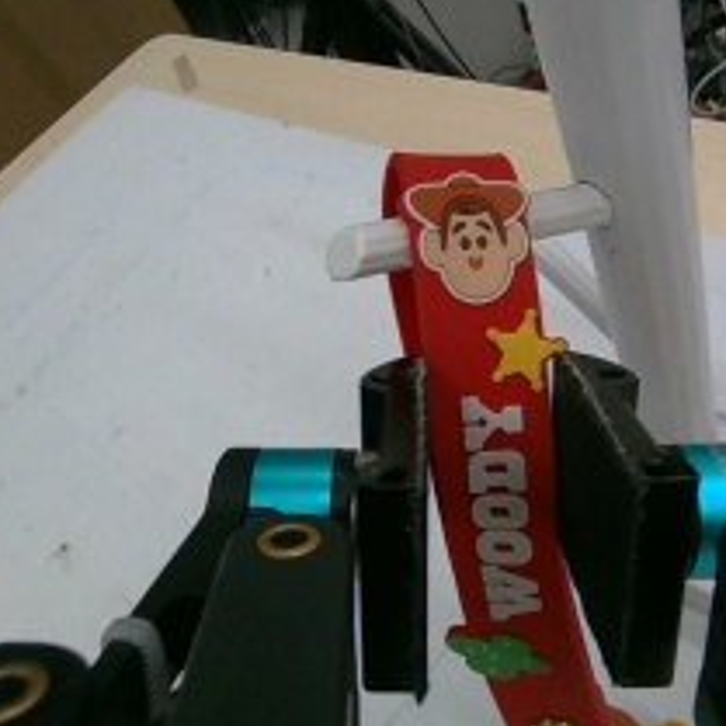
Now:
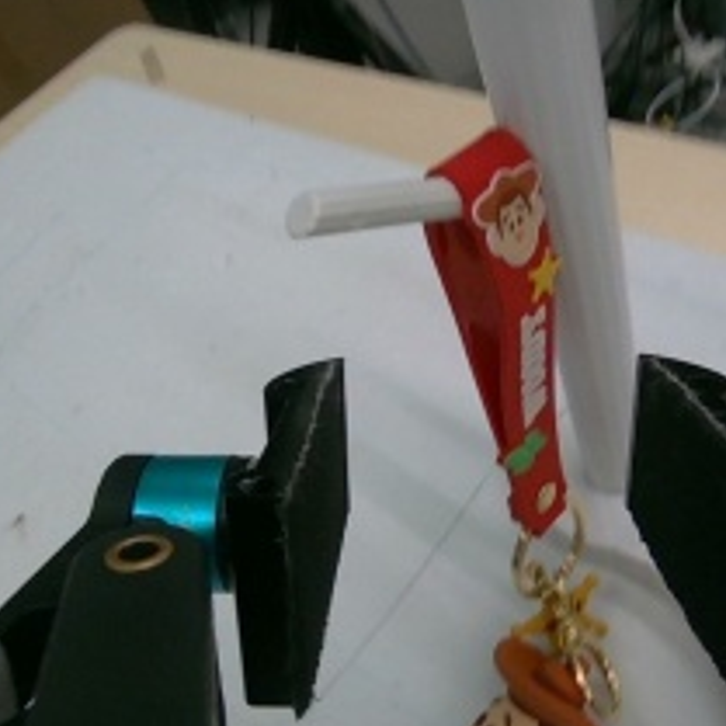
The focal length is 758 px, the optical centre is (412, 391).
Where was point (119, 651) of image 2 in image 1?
on the gripper
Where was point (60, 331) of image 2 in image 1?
[101, 351]
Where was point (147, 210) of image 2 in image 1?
[184, 223]
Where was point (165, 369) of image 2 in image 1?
[205, 389]
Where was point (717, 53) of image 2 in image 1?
out of view
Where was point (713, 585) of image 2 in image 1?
on the gripper
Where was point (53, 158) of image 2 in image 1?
[91, 173]
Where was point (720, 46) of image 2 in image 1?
out of view
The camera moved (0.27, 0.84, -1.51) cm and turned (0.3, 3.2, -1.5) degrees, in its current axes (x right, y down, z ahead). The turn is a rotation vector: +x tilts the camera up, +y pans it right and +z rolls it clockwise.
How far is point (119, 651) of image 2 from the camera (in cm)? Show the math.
Same point in image 1: it moves with the camera, so can't triangulate
Estimated depth: about 5.7 cm
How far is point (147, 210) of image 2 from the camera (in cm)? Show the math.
Same point in image 1: (184, 223)
Lens distortion: small
Corrected for the turn = (184, 223) rotated by (-0.3, -3.2, 1.5) degrees = (142, 218)
Parallax in y = 218 - 210 = 8 px, too small to triangulate
Estimated depth: about 43.2 cm
